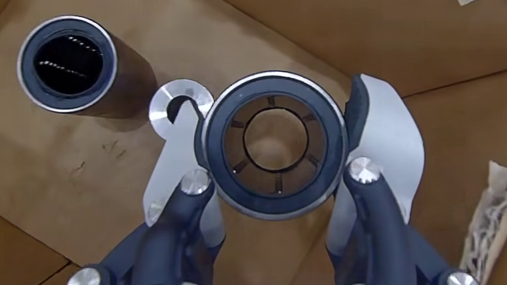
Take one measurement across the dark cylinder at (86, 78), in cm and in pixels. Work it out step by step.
Actual span: about 4.8 cm
Endpoints: (83, 114), (92, 20)
Apparent span = sqrt((92 - 83)^2 + (114 - 20)^2) = 94 px
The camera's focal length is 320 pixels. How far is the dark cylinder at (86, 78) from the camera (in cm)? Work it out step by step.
Distance = focal length * actual span / apparent span = 320 * 4.8 / 94 = 16.3 cm
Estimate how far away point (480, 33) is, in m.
0.12
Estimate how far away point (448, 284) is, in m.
0.07
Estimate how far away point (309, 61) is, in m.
0.24
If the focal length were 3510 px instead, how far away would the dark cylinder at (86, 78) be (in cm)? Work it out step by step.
Distance = focal length * actual span / apparent span = 3510 * 4.8 / 94 = 179.2 cm
